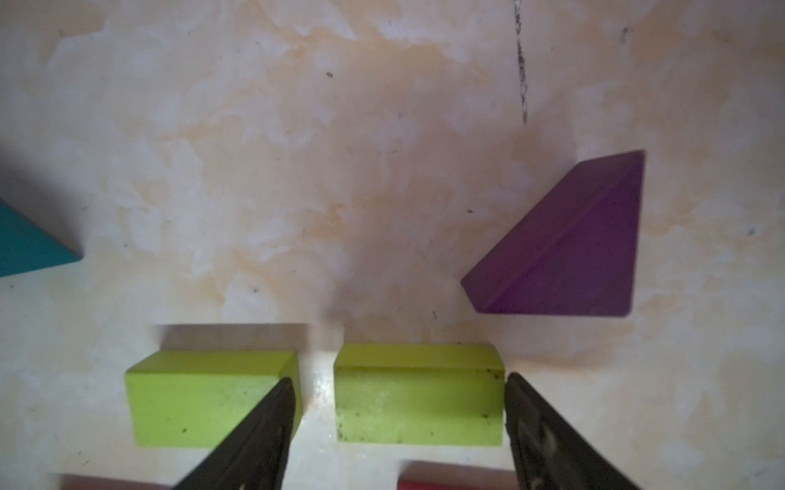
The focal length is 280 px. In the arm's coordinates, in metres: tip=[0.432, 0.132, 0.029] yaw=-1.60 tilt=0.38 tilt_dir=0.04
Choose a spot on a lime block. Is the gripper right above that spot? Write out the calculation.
Lime block: at (419, 402)
Going straight down, the gripper lands at: (395, 395)
Error right in the picture ≈ 0.008 m
Error up in the picture ≈ -0.003 m
Picture right, in the arm's axes = (cos(yaw), sin(yaw)) = (cos(-1.60), sin(-1.60)) = (-0.029, -1.000)
Picture up, in the arm's axes = (-sin(yaw), cos(yaw)) = (1.000, -0.029)
Move = error right × picture right + error up × picture up = 0.008 × (-0.029, -1.000) + (-0.003) × (1.000, -0.029) = (-0.003, -0.008) m
New position = tip + move = (0.432, 0.132) + (-0.003, -0.008) = (0.429, 0.124) m
Length of the move = √((-0.003)² + (-0.008)²) = 0.009 m
Lined up (within 0.02 m)? 0.009 < 0.02, so yes
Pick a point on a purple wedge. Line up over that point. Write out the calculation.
Purple wedge: at (568, 254)
Going straight down, the gripper lands at: (395, 395)
Error right in the picture ≈ 0.046 m
Error up in the picture ≈ 0.049 m
Picture right, in the arm's axes = (cos(yaw), sin(yaw)) = (cos(-1.60), sin(-1.60)) = (-0.029, -1.000)
Picture up, in the arm's axes = (-sin(yaw), cos(yaw)) = (1.000, -0.029)
Move = error right × picture right + error up × picture up = 0.046 × (-0.029, -1.000) + 0.049 × (1.000, -0.029) = (0.048, -0.047) m
New position = tip + move = (0.432, 0.132) + (0.048, -0.047) = (0.480, 0.085) m
Length of the move = √(0.048² + (-0.047)²) = 0.067 m
Already lined up (within 0.02 m)? 0.067 ≥ 0.02, so no
